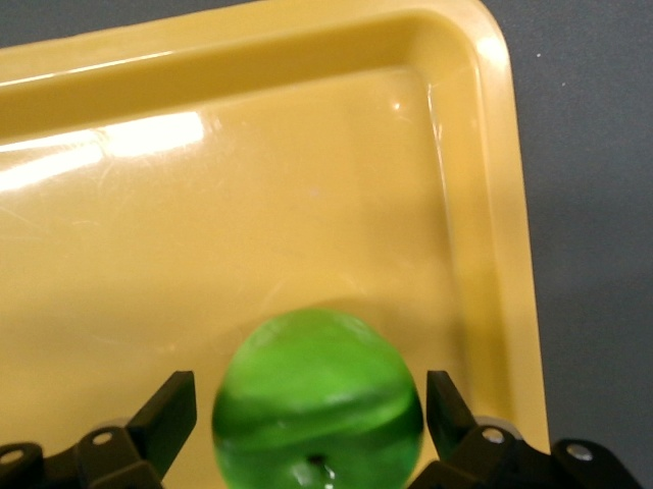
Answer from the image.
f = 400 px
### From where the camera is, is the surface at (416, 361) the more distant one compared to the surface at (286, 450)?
Yep.

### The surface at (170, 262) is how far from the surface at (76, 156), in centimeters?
About 6.3 cm, straight-line.

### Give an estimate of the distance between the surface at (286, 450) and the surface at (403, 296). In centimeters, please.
Estimated: 9.3 cm.

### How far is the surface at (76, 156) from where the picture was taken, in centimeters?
Roughly 17.6 cm.

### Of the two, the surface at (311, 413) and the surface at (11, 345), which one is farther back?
Probably the surface at (11, 345).

